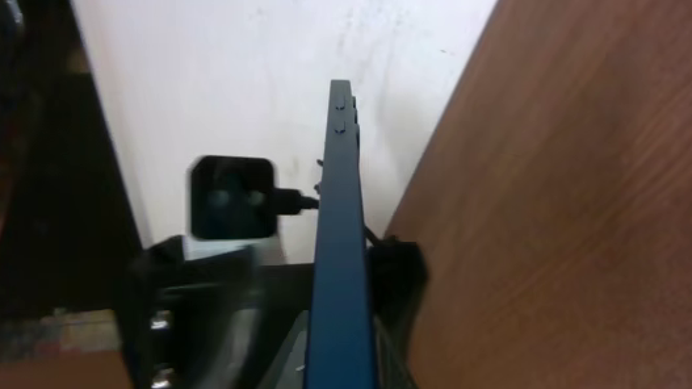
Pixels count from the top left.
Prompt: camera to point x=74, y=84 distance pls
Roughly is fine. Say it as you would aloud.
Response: one hundred twenty-five centimetres

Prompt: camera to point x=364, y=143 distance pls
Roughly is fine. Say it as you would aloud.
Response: fifty-five centimetres

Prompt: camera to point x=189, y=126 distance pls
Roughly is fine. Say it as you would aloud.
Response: forty-eight centimetres

